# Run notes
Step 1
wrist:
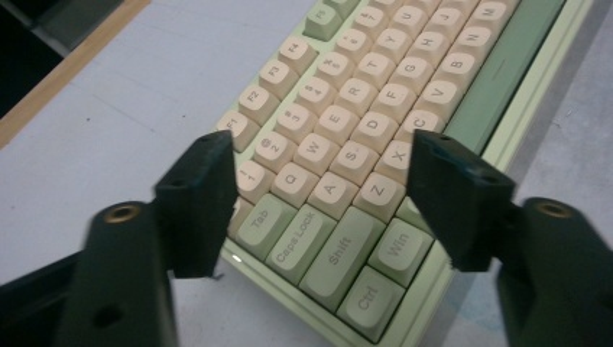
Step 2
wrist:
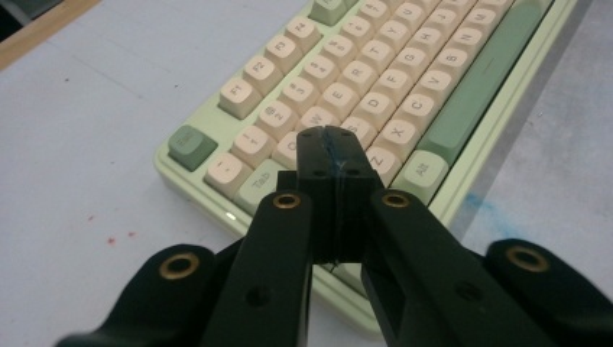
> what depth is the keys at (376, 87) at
166 millimeters
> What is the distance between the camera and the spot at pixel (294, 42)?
180 millimeters
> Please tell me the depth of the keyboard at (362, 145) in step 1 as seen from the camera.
145 millimeters
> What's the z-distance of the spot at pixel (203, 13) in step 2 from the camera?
277 millimeters
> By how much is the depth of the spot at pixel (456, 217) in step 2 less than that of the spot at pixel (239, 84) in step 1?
83 millimeters
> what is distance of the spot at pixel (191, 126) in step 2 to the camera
170 millimeters
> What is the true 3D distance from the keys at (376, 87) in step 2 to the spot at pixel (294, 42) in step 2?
55 millimeters
